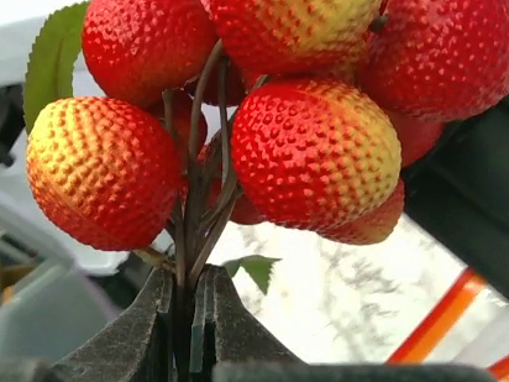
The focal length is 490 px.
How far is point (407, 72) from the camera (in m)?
0.11
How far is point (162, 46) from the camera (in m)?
0.11
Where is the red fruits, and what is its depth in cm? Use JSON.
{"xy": [310, 146], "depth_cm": 10.0}
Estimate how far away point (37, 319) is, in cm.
92.0
